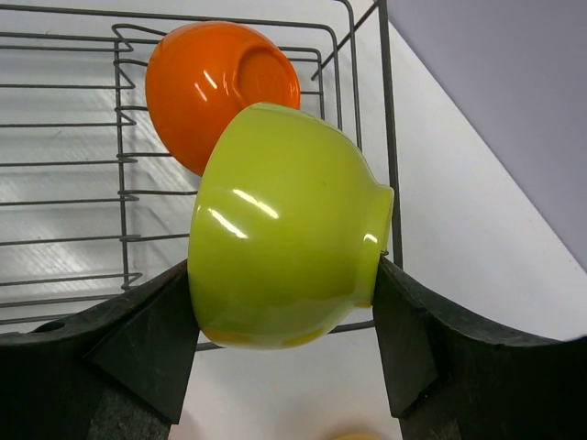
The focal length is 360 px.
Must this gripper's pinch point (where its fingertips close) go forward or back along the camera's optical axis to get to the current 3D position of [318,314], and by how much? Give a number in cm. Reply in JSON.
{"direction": "back", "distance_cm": 1.9}

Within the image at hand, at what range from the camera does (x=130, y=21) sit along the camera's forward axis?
31.5cm

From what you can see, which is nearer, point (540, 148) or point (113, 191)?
point (113, 191)

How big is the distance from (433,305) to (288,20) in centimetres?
33.3

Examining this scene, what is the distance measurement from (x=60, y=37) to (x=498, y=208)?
445 mm

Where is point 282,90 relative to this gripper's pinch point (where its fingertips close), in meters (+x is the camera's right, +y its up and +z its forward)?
(-0.007, 0.104, 0.090)

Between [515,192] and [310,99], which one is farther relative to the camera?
[515,192]

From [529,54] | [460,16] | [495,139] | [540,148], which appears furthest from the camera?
[495,139]

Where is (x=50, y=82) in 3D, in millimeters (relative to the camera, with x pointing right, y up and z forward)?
(-210, 114, 299)

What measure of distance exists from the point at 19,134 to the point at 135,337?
29.7cm

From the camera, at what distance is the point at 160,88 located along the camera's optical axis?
0.22 metres

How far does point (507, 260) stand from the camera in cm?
38.3

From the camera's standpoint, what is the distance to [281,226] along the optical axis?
11.6cm

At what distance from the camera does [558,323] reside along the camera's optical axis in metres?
0.39

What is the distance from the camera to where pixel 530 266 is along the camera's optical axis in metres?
0.39

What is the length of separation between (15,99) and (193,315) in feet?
0.94

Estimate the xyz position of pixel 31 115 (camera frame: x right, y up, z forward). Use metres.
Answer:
(-0.223, 0.085, 0.295)

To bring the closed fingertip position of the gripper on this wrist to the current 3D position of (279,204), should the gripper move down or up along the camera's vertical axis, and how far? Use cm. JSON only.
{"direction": "up", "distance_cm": 2.3}

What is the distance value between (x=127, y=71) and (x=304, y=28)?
0.555ft

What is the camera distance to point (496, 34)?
11.48 inches

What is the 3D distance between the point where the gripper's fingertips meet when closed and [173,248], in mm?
195

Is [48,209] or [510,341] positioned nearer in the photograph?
[510,341]

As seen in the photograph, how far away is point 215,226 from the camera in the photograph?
115mm

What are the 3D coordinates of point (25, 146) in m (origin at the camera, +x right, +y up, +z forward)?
(-0.226, 0.059, 0.293)

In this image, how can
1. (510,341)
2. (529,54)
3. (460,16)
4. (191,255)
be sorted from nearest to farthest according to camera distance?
(510,341), (191,255), (529,54), (460,16)

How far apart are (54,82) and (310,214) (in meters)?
0.30

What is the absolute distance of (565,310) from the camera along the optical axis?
0.40m
